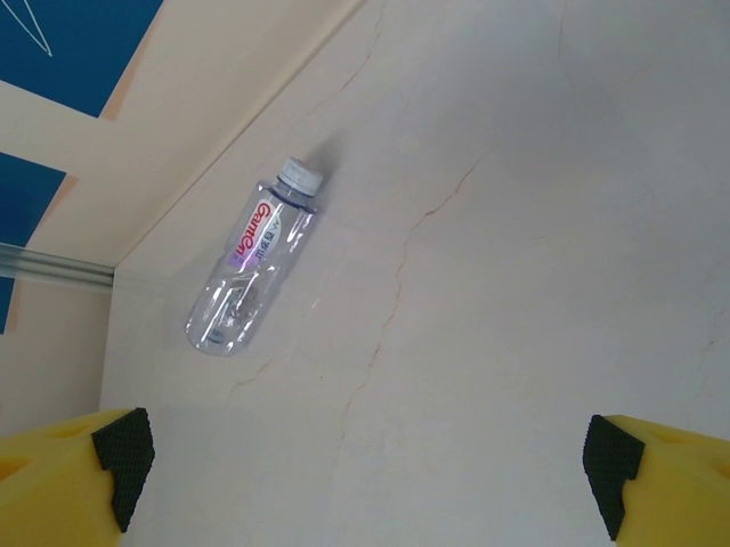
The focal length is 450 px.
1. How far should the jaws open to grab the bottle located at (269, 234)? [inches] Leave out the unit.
2.2
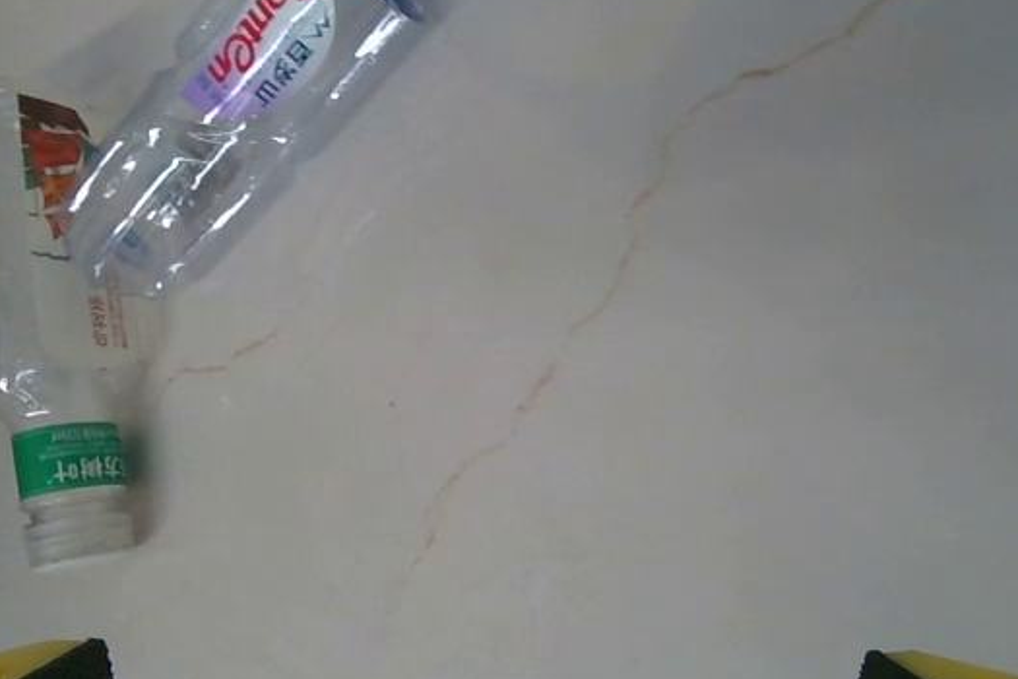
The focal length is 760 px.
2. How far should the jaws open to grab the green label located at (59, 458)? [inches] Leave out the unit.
1.0
